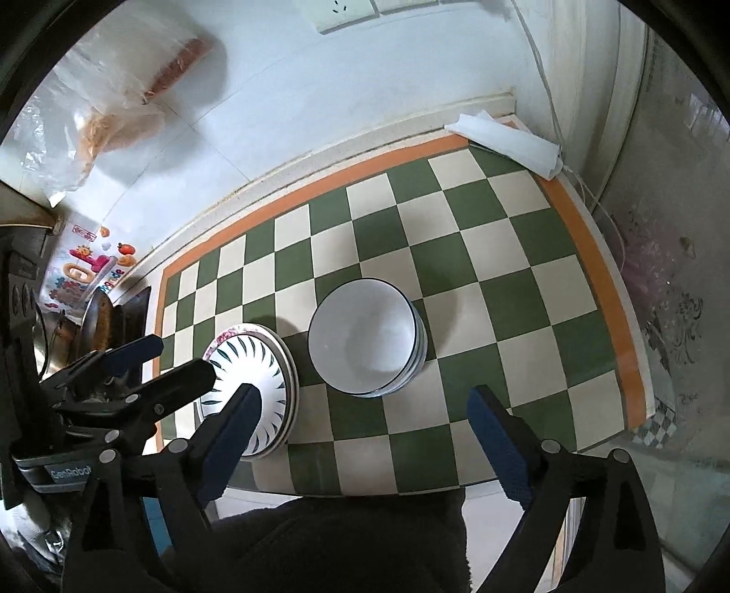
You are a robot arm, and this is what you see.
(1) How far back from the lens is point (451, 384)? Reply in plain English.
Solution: Around 314 millimeters.
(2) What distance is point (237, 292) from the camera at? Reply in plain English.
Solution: Point (237, 292) sits about 483 millimeters away.
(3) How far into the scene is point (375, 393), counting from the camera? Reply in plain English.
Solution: 272 millimeters, roughly.
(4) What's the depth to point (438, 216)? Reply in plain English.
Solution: 384 millimeters or so.
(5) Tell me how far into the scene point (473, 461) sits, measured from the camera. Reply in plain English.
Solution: Maybe 276 millimeters.
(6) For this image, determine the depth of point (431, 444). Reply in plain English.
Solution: I'd say 299 millimeters.
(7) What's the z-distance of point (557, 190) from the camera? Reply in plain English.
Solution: Roughly 326 millimeters.
